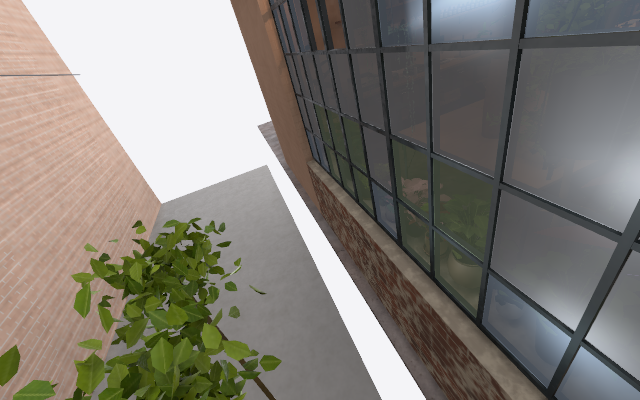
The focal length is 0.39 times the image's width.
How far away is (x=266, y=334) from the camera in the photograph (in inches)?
218.08

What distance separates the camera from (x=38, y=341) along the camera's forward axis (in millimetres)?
4784

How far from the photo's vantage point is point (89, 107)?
9611mm

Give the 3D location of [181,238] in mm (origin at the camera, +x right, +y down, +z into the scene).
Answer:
(-1285, 357, 2468)

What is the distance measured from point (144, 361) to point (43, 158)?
823.9cm

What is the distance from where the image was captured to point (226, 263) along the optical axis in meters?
7.73

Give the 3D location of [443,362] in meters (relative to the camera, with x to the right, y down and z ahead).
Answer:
(0.646, 0.850, 1.392)

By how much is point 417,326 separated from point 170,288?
1.87 metres

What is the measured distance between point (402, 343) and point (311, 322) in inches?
158.61

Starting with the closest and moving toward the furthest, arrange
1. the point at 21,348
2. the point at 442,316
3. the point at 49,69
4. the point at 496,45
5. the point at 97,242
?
the point at 496,45 < the point at 442,316 < the point at 21,348 < the point at 97,242 < the point at 49,69

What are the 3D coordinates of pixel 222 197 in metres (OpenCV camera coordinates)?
(-4.173, -0.107, 11.383)

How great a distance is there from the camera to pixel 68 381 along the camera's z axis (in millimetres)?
5018

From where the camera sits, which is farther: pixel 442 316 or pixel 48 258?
pixel 48 258

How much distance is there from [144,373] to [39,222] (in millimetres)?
6887

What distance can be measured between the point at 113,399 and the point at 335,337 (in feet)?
14.94

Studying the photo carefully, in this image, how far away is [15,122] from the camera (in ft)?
20.33

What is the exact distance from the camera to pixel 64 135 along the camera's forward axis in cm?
768.5

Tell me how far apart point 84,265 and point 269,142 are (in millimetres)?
5439

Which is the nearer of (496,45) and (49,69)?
(496,45)

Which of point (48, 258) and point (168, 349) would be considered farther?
point (48, 258)

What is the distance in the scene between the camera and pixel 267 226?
877.5 cm

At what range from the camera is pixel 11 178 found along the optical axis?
5.54m

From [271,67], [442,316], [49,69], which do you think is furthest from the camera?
[49,69]
